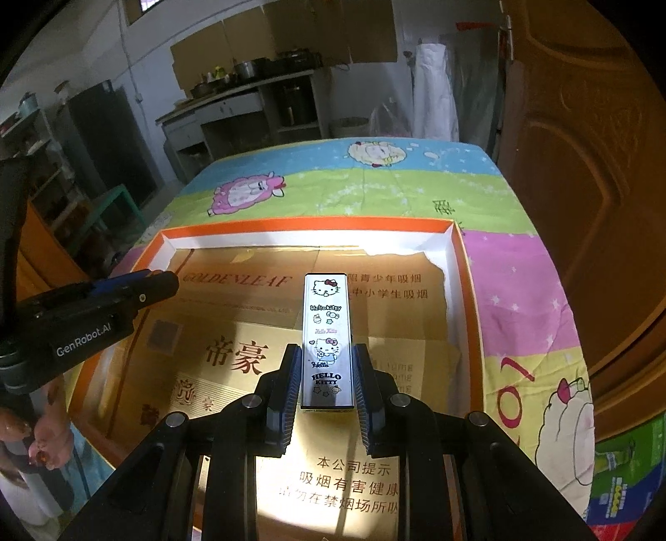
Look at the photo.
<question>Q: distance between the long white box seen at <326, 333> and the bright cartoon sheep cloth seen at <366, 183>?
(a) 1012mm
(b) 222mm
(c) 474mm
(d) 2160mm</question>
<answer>b</answer>
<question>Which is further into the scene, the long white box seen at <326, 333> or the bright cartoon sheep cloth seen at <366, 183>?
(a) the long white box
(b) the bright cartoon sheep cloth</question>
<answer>b</answer>
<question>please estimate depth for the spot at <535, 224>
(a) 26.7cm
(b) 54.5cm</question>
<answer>b</answer>
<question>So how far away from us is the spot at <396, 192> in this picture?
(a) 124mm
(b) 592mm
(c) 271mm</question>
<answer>c</answer>
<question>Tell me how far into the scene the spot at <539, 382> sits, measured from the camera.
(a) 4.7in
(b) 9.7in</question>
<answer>a</answer>
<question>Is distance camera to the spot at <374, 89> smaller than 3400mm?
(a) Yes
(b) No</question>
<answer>a</answer>
